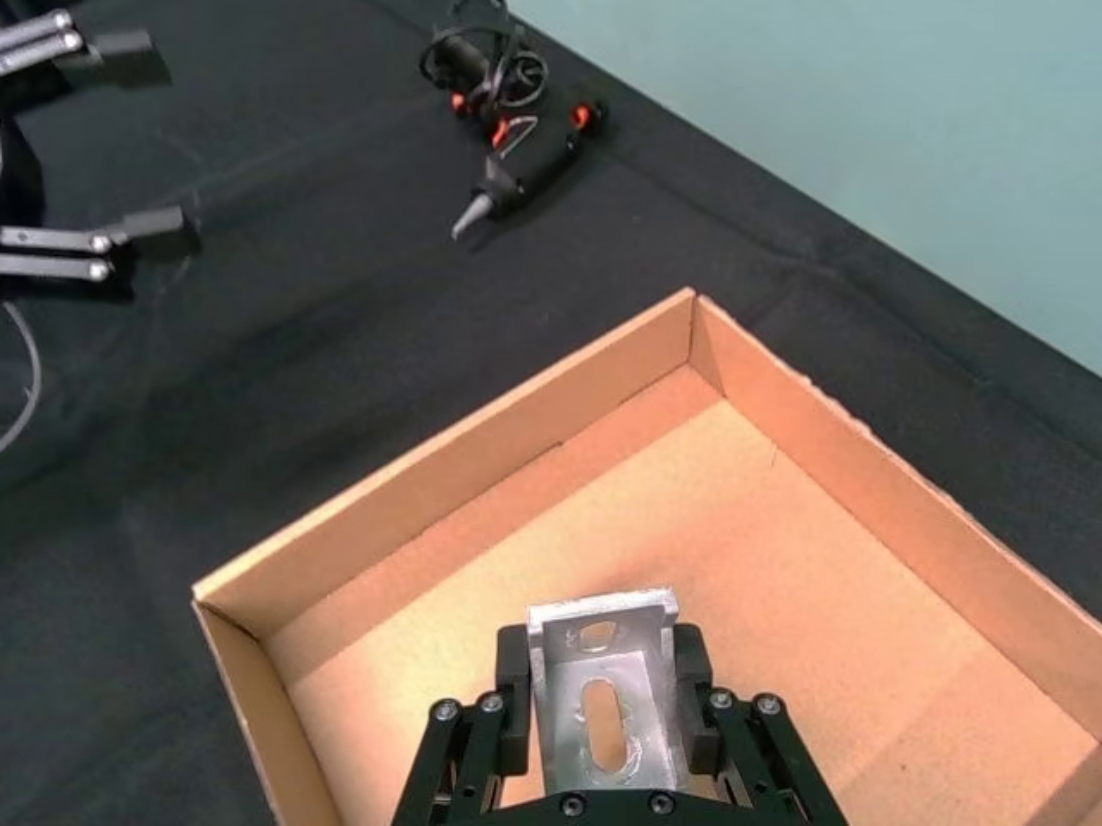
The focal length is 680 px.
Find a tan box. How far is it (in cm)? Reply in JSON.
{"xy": [667, 456], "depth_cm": 26.0}
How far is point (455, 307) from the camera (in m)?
0.316
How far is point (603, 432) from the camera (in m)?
0.268
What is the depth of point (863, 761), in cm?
19.7
